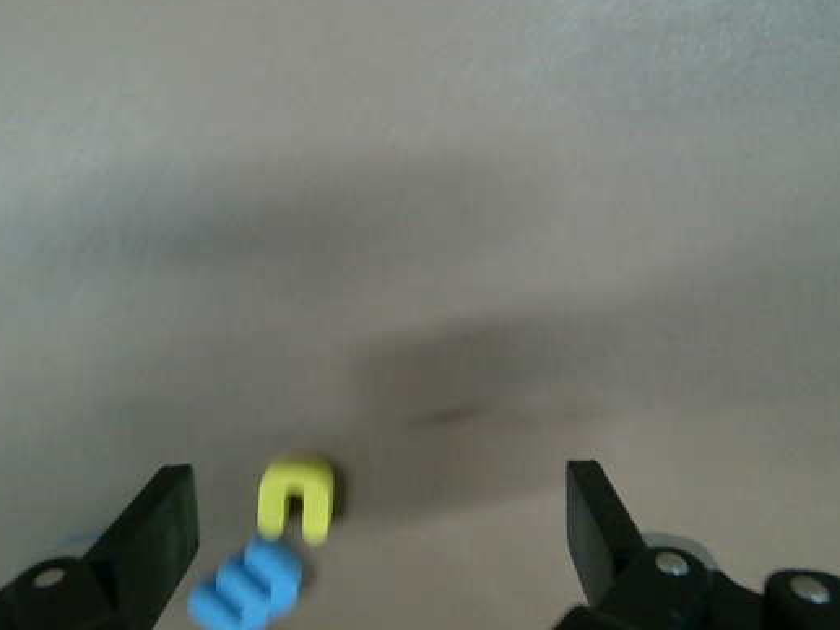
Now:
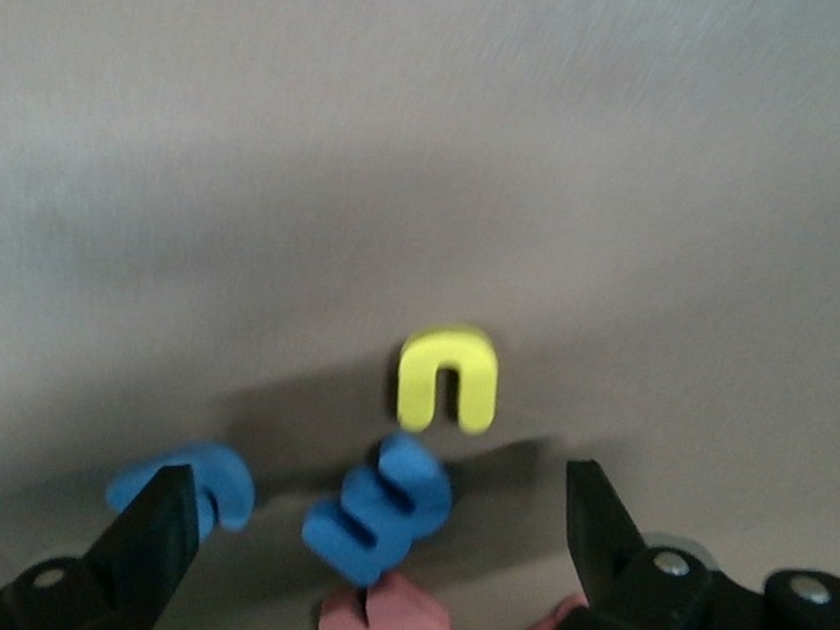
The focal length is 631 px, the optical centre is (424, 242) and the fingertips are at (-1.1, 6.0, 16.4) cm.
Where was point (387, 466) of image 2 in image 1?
[250, 562]
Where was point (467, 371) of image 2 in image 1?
[307, 500]
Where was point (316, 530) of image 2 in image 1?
[197, 603]
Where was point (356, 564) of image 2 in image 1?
out of view
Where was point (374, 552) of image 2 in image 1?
[241, 625]
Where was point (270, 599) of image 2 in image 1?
out of view
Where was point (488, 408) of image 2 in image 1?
[321, 527]
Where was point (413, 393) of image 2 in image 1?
[268, 513]
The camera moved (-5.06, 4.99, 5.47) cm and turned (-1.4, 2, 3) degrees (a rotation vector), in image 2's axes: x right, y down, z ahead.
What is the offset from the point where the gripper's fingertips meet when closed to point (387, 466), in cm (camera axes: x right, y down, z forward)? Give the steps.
Match in image 1: (250, 562)
Lens distortion: small
Corrected for the turn = (250, 562) rotated by (1.4, -2, -3) degrees = (245, 555)
Parallax in x = 245 − 387 = -142 px
Pixels from centre = 245 − 424 = -179 px
Depth = (focal length × move right − pixels from centre × move ahead) / parallax = (631 × (-5.06) − (-179) × 5.47) / (-142) = (-3192.86 − (-979.13)) / (-142) = -2213.73 / (-142) = 15.6 cm
Right of the camera = (x − centre x) × depth / focal length = (387 − 424) × 15.6 / 631 = -0.9 cm
Down from the camera = (y − centre y) × depth / focal length = (466 − 242) × 15.6 / 631 = 5.5 cm
Offset = (right, down, depth) − fingertips = (-0.9, 5.5, 15.6) − (-1.1, 6.0, 16.4) = (0.2, -0.5, -0.8) cm
Between the fingers? yes
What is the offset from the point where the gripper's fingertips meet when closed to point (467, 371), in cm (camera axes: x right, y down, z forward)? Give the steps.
Match in image 1: (307, 500)
Lens distortion: small
Corrected for the turn = (307, 500) rotated by (1.4, -2, -3) degrees = (299, 490)
Parallax in x = 299 − 467 = -168 px
Pixels from centre = 299 − 424 = -125 px
Depth = (focal length × move right − pixels from centre × move ahead) / parallax = (631 × (-5.06) − (-125) × 5.47) / (-168) = (-3192.86 − (-683.75)) / (-168) = -2509.11 / (-168) = 14.9 cm
Right of the camera = (x − centre x) × depth / focal length = (467 − 424) × 14.9 / 631 = 1.0 cm
Down from the camera = (y − centre y) × depth / focal length = (371 − 242) × 14.9 / 631 = 3.0 cm
Offset = (right, down, depth) − fingertips = (1.0, 3.0, 14.9) − (-1.1, 6.0, 16.4) = (2.1, -3.0, -1.5) cm
Between the fingers? no
